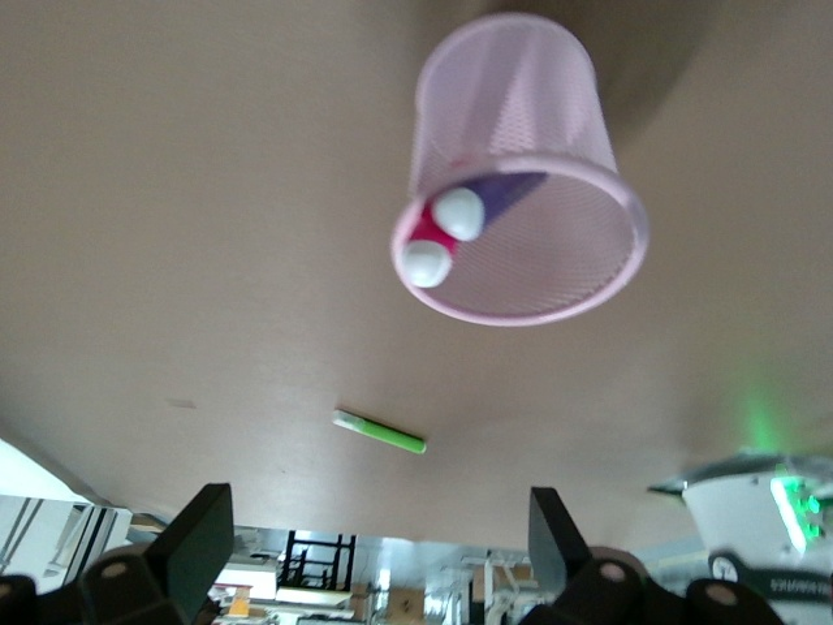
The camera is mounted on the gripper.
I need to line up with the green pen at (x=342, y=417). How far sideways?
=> 7.0 centimetres to the left
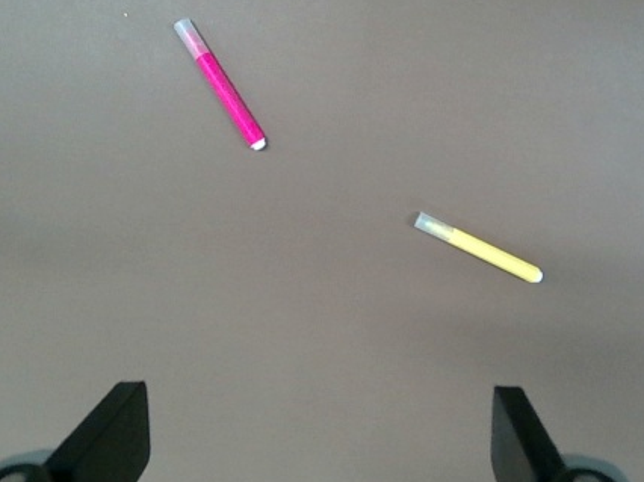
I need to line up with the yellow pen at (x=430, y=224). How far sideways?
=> 7.6 centimetres to the right
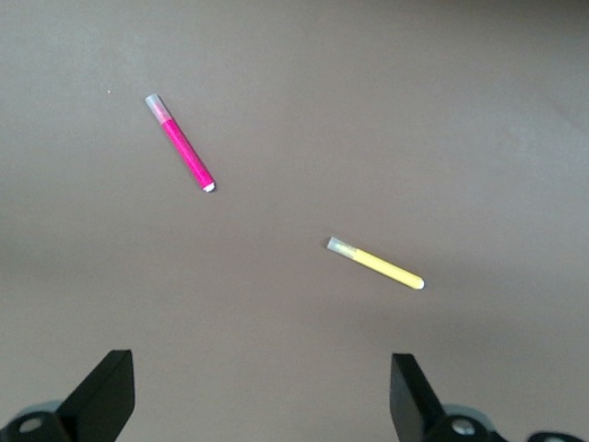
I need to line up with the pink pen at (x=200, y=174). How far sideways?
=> 10.1 centimetres to the left
